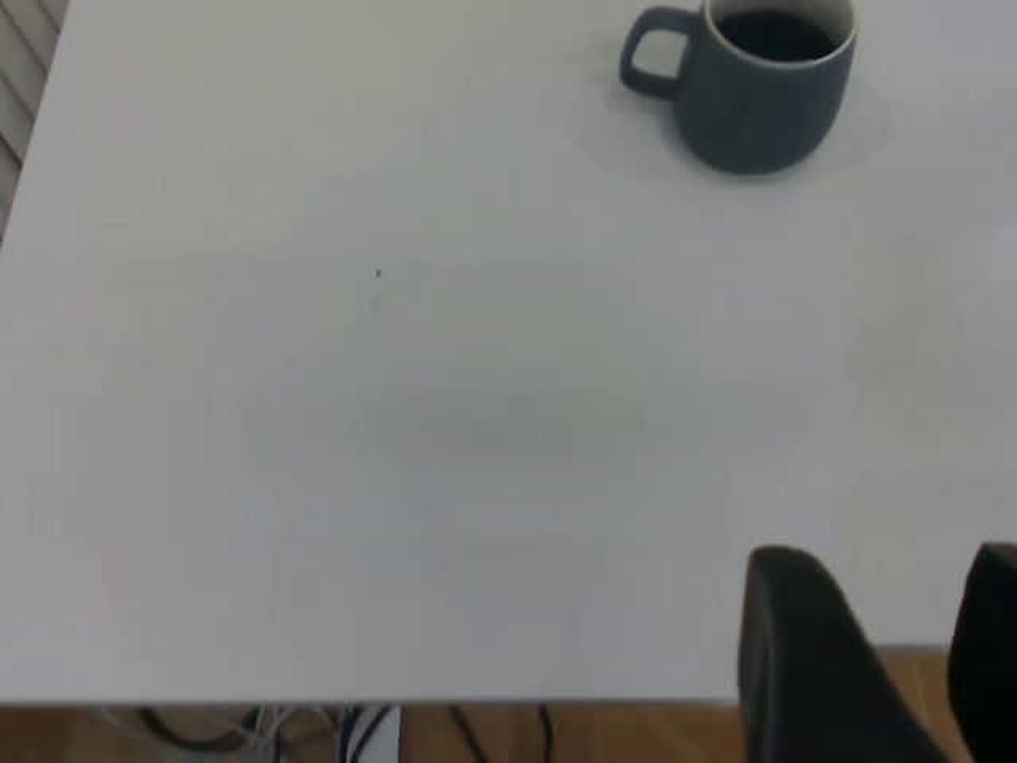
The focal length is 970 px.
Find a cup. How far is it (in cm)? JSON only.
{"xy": [757, 88], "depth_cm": 52.1}
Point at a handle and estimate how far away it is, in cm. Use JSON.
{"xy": [690, 23], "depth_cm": 54.9}
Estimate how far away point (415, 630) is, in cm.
46.6
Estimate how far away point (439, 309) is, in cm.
54.5
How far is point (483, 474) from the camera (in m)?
0.500
